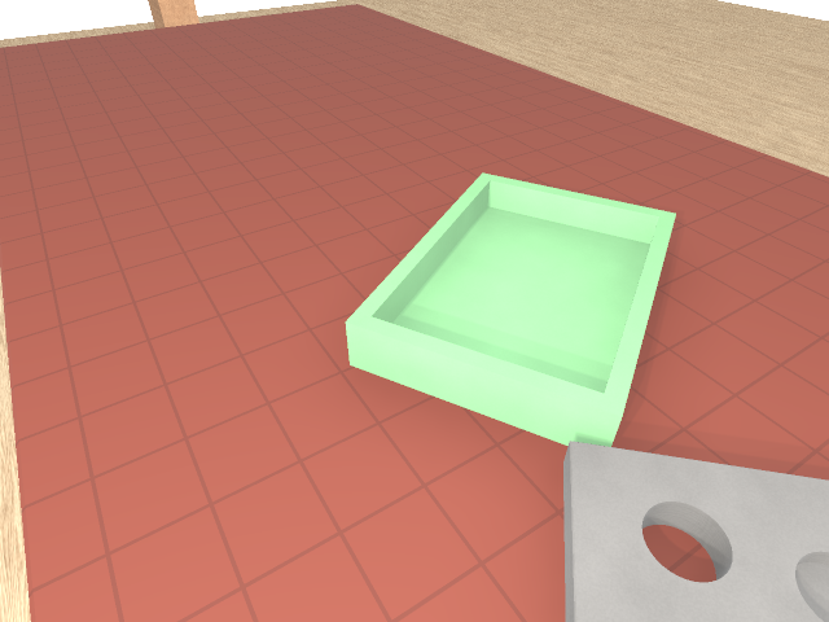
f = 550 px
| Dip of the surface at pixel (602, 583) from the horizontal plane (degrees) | 0° |
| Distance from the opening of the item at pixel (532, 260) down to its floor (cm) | 1.8 cm |
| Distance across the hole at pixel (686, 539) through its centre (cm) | 2.7 cm |
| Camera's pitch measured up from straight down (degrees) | 51° |
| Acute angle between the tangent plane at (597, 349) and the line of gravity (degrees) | 90° |
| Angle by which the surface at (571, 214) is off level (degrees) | 90° |
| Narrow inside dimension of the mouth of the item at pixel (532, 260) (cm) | 10.0 cm |
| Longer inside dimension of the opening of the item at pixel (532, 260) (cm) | 14.7 cm |
